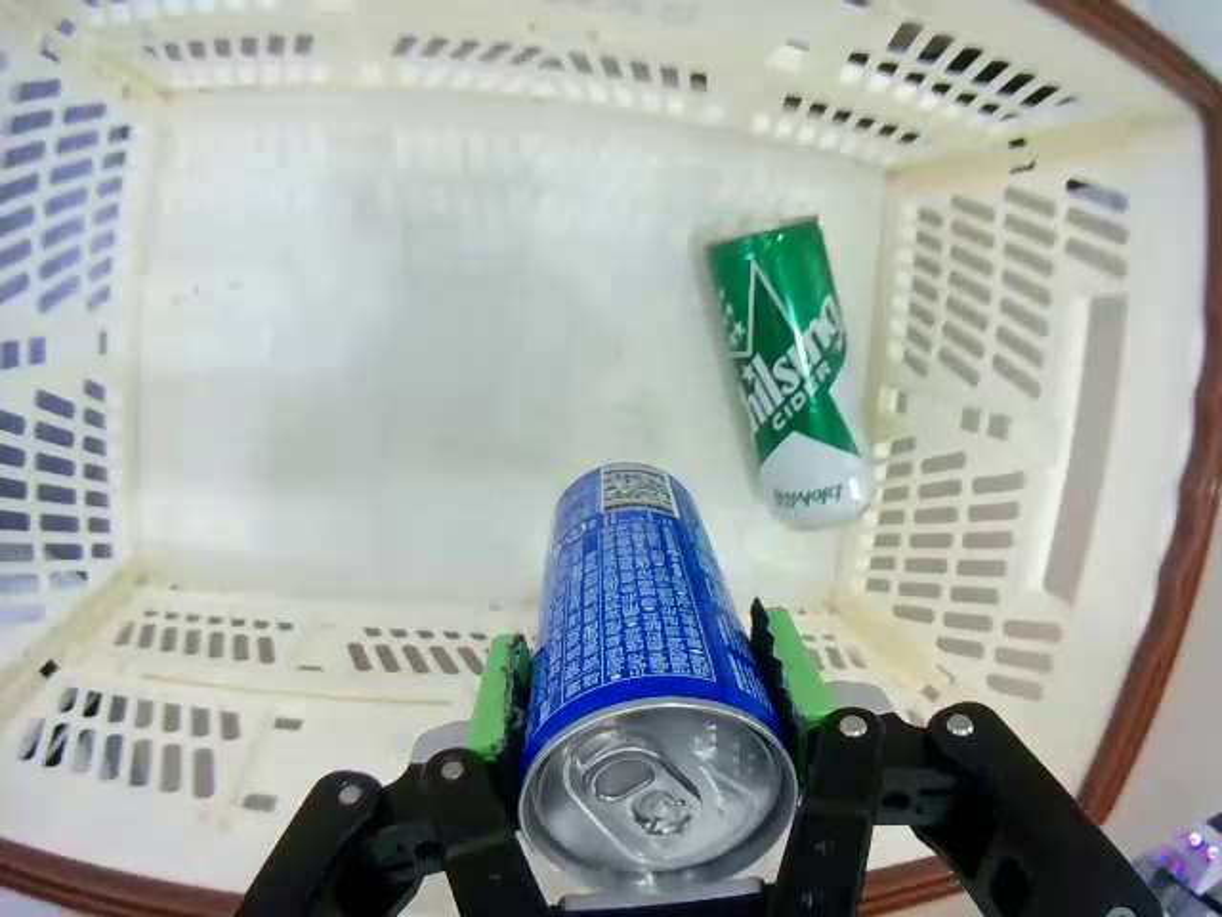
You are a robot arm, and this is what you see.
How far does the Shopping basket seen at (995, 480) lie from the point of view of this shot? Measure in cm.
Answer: 24.3 centimeters
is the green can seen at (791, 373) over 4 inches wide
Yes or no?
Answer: No
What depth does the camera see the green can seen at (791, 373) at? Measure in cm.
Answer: 27.7 centimeters
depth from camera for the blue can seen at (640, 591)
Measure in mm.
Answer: 147 millimeters
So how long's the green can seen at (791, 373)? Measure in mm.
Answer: 127 millimeters
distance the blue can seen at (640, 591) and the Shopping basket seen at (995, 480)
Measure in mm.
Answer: 174 millimeters
